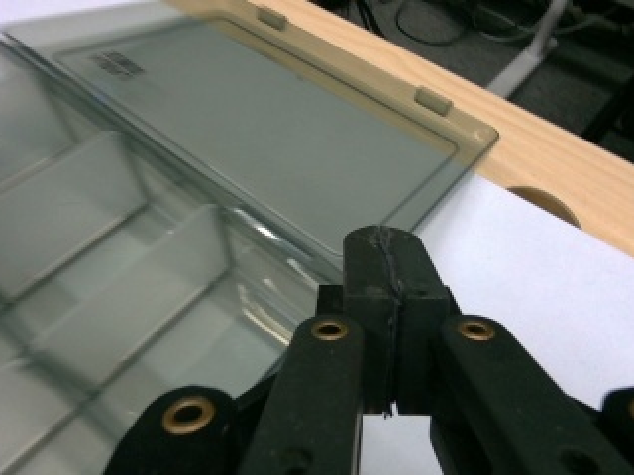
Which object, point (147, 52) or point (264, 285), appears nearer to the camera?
point (264, 285)

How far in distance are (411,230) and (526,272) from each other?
2.02 inches

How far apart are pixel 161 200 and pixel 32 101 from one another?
60mm

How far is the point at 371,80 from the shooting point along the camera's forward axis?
242mm

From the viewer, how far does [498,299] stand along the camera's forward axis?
0.170 meters

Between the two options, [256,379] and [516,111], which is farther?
[516,111]

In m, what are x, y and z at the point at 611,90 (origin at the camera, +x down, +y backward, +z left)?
(-0.477, -1.328, -0.951)

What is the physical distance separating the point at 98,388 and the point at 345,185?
12.5 cm

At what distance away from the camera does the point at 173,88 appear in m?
0.227

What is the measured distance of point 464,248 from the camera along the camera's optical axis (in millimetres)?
183

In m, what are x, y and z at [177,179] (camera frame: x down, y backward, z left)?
(-0.020, -0.150, 0.048)

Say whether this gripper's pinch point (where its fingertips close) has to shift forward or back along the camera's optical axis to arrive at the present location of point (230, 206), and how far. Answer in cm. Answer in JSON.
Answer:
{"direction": "forward", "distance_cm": 2.4}

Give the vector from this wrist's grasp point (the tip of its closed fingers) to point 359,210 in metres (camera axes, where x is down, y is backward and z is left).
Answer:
(-0.018, -0.079, -0.004)

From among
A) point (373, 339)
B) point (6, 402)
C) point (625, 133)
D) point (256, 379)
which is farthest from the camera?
point (625, 133)

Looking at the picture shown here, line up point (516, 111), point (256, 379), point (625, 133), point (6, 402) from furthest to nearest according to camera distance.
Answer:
point (625, 133) → point (516, 111) → point (256, 379) → point (6, 402)

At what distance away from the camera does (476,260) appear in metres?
0.180

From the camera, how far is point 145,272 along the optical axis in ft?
0.421

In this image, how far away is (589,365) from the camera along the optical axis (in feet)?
0.511

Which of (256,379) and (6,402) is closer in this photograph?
(6,402)

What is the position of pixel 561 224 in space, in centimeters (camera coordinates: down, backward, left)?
(-0.6, -18.9, -11.1)

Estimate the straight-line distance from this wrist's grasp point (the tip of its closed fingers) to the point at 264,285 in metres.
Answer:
0.065

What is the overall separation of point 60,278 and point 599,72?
5.554 ft

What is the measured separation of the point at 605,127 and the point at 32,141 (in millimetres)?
827

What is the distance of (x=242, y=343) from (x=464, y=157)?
0.461 feet

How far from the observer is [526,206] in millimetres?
195

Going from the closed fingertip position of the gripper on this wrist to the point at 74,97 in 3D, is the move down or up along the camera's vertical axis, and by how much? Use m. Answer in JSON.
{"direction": "up", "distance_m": 0.059}

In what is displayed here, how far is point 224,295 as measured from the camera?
0.538 feet
